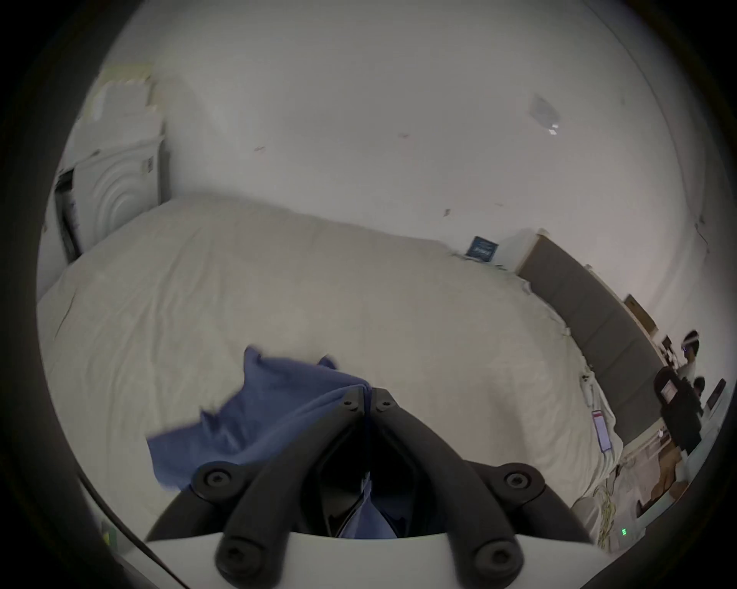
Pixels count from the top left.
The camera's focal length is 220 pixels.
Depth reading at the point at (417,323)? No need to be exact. It's roughly 54 cm from the lens.
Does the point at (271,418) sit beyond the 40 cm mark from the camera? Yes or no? no
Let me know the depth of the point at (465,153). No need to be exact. Its depth is about 82 cm.
